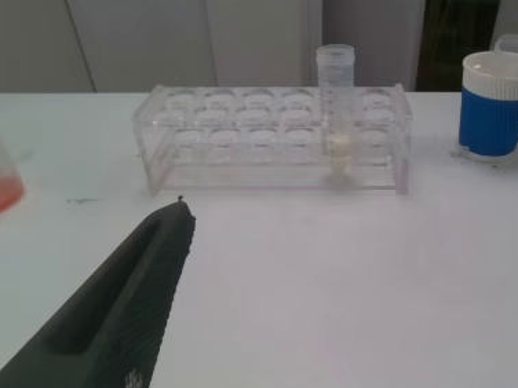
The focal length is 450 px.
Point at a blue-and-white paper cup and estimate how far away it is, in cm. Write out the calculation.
Position in the image: (511, 97)
Opposite edges: (499, 158), (506, 52)
Apparent span = sqrt((506 - 499)^2 + (158 - 52)^2) = 106 px
Actual span: about 10.2 cm
Distance from the camera = focal length * actual span / apparent span = 450 * 10.2 / 106 = 43.3 cm
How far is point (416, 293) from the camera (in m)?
0.315
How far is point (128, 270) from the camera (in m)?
0.095
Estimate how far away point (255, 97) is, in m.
0.423
